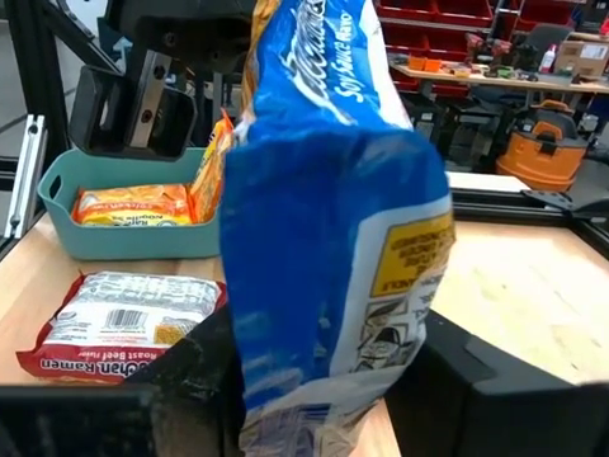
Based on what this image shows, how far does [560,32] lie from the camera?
10.412 feet

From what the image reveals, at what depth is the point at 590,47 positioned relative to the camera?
3.009 meters

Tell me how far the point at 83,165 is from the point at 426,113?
8.529 feet

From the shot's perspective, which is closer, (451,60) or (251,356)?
(251,356)

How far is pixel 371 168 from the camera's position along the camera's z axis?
5.3cm

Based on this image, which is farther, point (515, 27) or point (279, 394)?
point (515, 27)

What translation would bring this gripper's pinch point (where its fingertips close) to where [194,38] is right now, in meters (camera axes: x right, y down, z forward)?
(-0.045, -0.095, 0.051)

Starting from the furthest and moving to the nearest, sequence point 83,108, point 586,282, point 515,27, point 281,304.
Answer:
point 515,27, point 586,282, point 83,108, point 281,304

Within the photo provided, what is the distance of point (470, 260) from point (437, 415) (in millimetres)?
478

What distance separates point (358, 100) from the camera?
6.2cm

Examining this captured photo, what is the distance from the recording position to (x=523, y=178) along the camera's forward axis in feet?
8.944

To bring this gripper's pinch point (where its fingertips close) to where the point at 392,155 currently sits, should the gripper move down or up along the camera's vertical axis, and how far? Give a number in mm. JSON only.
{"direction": "up", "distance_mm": 28}

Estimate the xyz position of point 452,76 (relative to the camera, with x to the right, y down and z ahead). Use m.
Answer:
(0.939, -0.971, 2.715)

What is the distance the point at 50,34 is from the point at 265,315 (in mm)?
517

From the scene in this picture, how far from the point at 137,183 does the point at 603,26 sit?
424.6 cm

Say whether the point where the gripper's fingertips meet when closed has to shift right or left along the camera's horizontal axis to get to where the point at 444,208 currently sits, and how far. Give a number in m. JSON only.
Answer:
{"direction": "right", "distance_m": 0.018}

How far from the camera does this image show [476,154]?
115.94 inches

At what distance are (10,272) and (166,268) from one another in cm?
15.4

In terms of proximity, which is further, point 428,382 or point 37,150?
point 37,150

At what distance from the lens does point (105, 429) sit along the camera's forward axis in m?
0.034

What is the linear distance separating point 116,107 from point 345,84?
0.143 m

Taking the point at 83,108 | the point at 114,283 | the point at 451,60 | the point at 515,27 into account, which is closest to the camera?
the point at 83,108

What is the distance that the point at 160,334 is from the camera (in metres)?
0.294

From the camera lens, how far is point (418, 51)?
368.1 centimetres

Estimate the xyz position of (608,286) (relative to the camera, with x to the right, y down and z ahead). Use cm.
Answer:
(35.2, 6.7, 50.6)

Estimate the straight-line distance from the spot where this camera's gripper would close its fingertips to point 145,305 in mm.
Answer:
246

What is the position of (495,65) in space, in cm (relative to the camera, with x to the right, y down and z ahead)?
(131.9, -113.4, 296.9)
